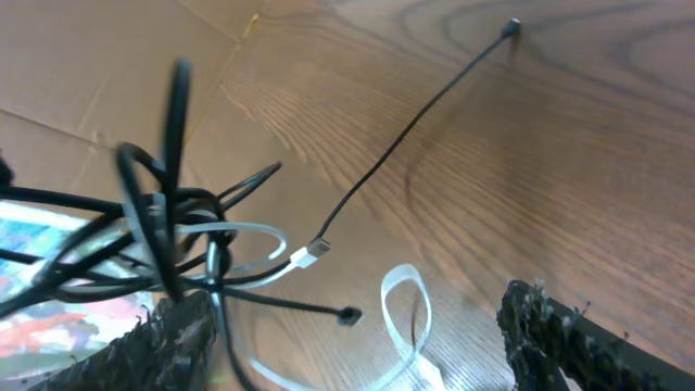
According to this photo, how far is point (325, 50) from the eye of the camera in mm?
607

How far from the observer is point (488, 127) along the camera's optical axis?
0.35m

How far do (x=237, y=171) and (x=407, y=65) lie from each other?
1.258 ft

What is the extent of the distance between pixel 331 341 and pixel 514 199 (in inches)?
9.64

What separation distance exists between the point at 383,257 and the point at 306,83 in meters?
0.36

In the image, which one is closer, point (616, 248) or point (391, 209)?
point (616, 248)

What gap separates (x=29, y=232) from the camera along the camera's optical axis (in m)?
0.83

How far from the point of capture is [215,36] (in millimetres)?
859

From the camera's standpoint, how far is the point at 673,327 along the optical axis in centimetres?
21.9

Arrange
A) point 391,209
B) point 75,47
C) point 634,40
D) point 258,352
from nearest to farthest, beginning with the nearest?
point 634,40 → point 391,209 → point 258,352 → point 75,47

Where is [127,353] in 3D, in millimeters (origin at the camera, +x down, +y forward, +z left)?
(29, 64, 40)

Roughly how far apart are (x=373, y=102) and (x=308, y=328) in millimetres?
303

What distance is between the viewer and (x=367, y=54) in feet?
1.71

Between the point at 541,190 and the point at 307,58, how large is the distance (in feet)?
1.57

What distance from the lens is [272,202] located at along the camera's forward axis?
1.854 feet

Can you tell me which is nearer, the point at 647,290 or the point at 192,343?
the point at 192,343

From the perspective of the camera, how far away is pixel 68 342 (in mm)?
1020

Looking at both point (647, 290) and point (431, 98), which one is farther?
point (431, 98)

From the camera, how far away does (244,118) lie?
0.73m

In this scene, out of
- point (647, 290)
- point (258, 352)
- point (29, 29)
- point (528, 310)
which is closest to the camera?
point (528, 310)

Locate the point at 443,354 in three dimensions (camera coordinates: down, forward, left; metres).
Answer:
(0.141, 0.308, -0.087)

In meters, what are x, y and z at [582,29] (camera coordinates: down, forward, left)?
(-0.149, 0.317, -0.217)

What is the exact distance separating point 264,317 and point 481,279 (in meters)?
0.31
